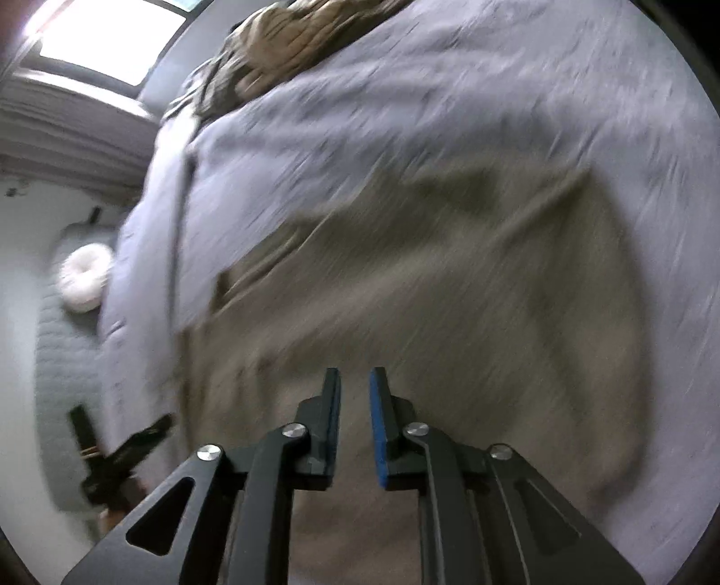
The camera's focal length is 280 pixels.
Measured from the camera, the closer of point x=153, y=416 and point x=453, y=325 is point x=453, y=325.
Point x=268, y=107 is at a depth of 24.6 cm.
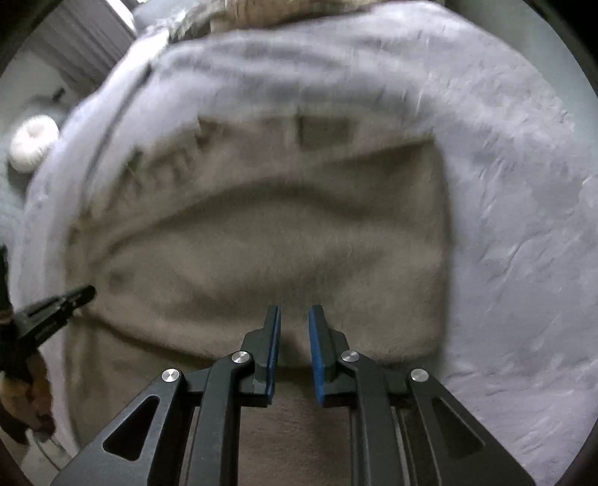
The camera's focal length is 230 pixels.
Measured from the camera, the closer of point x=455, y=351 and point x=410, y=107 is point x=455, y=351.
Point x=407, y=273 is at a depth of 11.3 cm.
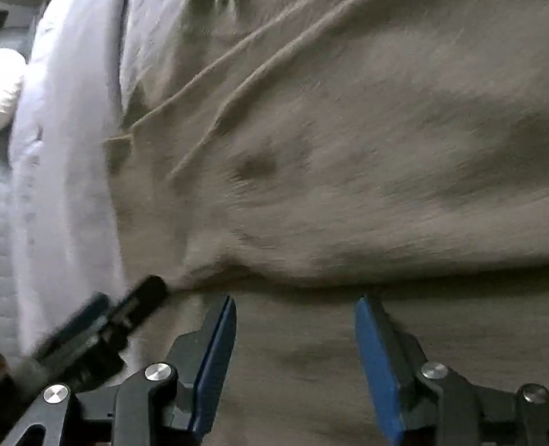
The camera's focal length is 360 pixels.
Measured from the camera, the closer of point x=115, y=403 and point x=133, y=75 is point x=115, y=403.
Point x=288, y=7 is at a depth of 15.3 cm.
